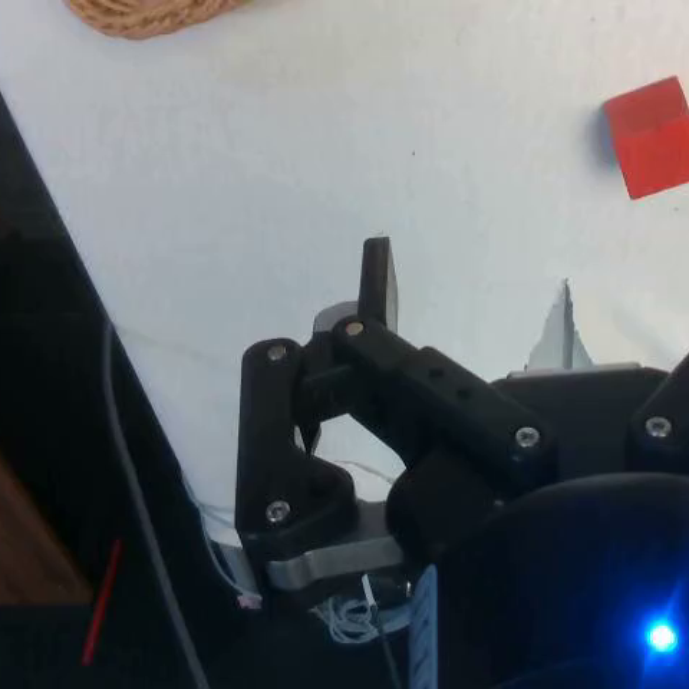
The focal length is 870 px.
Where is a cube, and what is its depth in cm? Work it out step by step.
Location: (653, 135)
Endpoints: (638, 89), (670, 188)
Span in pixels = sqrt((670 - 638)^2 + (188 - 89)^2) = 104 px
Actual span: about 6.7 cm
Depth = focal length * actual span / span in pixels = 870 * 6.7 / 104 = 56.0 cm
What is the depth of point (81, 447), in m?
1.209
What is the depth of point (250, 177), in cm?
63.1
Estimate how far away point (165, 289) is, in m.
0.710
